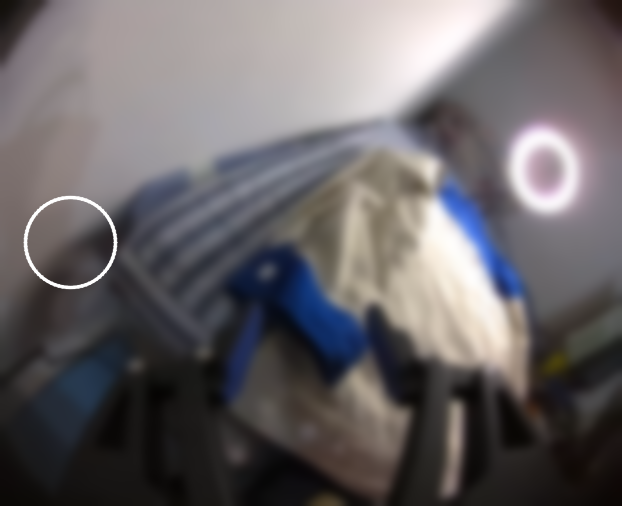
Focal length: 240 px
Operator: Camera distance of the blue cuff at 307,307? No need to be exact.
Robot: 15 cm.
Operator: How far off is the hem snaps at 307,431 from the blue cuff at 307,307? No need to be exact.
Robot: 9 cm.
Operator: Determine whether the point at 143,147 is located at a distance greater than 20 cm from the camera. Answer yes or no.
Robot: No.
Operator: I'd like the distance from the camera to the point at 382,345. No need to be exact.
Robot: 8 cm.
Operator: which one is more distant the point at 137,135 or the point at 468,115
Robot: The point at 468,115.
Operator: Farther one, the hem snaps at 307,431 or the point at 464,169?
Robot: The point at 464,169.
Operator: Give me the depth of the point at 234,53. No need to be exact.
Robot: 12 cm.
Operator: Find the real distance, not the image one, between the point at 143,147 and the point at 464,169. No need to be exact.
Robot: 144 cm.
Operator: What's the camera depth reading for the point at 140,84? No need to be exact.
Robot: 9 cm.
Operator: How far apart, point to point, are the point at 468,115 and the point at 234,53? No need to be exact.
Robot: 131 cm.
